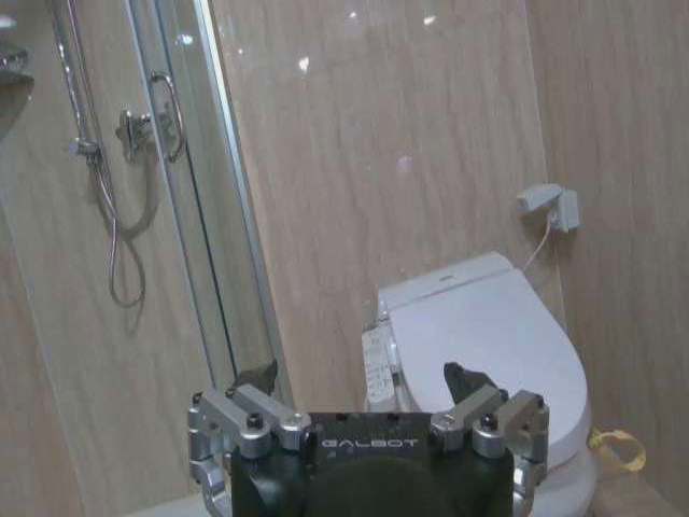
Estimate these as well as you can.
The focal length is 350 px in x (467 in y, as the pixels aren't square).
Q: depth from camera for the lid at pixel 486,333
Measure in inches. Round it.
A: 34 inches
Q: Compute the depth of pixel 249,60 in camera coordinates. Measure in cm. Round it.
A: 128 centimeters
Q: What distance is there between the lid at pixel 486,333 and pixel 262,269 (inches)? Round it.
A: 31 inches
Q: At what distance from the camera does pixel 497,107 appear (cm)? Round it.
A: 125 centimeters
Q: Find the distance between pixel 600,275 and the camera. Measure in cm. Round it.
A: 109 centimeters
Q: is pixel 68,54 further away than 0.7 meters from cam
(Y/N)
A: Y
